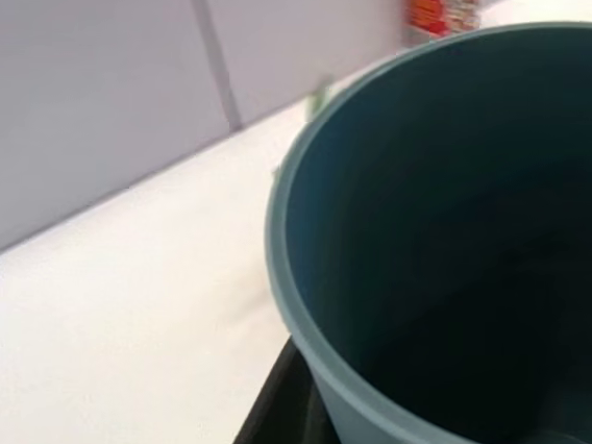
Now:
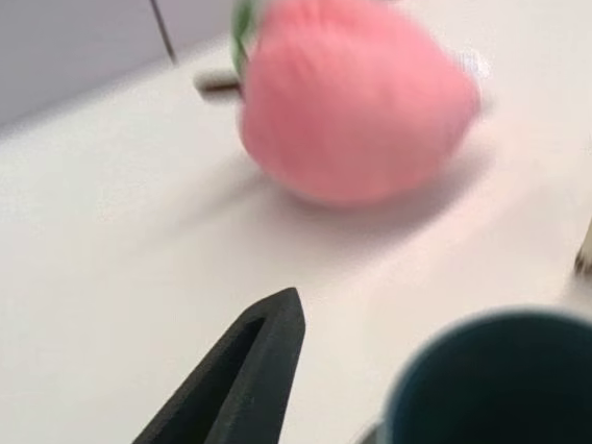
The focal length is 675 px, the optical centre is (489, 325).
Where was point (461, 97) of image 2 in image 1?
hidden
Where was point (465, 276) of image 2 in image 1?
hidden
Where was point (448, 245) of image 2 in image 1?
hidden
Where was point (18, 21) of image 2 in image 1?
[92, 101]
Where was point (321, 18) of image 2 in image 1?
hidden
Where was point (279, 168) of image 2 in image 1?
hidden
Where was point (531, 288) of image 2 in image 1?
hidden
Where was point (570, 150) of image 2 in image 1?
out of view
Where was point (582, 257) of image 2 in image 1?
out of view
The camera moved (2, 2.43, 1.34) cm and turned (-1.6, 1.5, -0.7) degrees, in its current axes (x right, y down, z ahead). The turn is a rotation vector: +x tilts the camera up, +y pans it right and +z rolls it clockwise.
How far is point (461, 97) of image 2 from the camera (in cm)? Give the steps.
In image 1: hidden, so can't triangulate
Depth by eye ~ 36.3 cm
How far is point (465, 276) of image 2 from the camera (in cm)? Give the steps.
In image 1: hidden, so can't triangulate
Depth by eye ~ 37.7 cm
